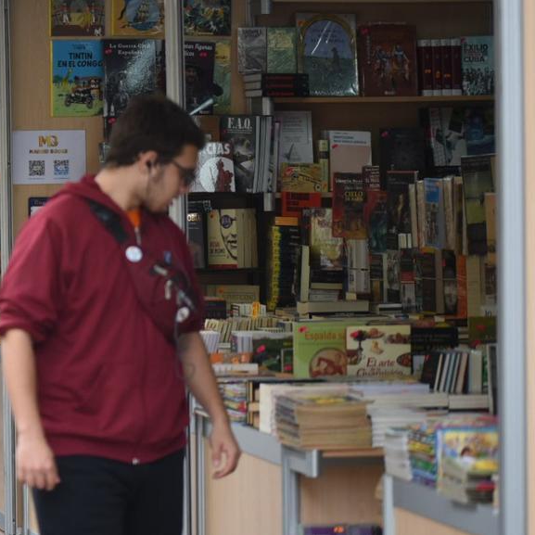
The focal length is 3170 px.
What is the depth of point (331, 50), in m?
14.17
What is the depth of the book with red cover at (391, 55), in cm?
1435.7
